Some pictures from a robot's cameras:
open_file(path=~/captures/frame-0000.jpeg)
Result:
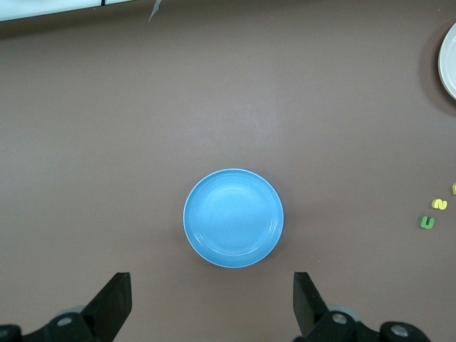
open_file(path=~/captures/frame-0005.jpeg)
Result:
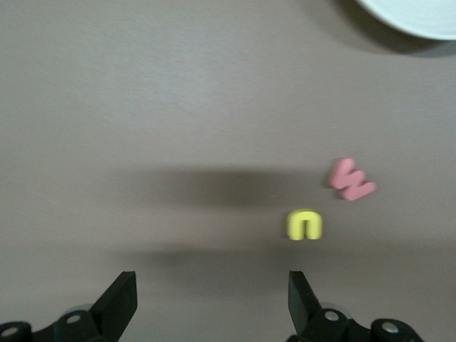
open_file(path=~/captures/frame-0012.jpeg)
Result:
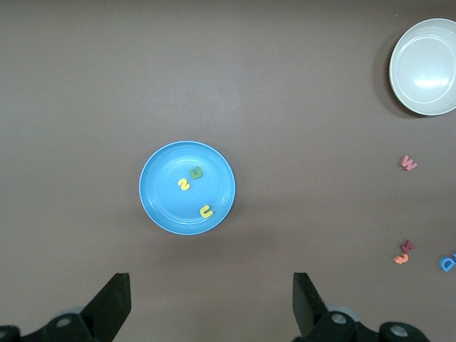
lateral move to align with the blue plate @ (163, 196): left: 0.13 m
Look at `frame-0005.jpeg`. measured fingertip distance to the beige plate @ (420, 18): 0.22 m
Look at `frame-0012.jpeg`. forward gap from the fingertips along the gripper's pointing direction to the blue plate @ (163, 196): 0.42 m
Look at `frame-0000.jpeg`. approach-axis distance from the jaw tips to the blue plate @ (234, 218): 0.39 m
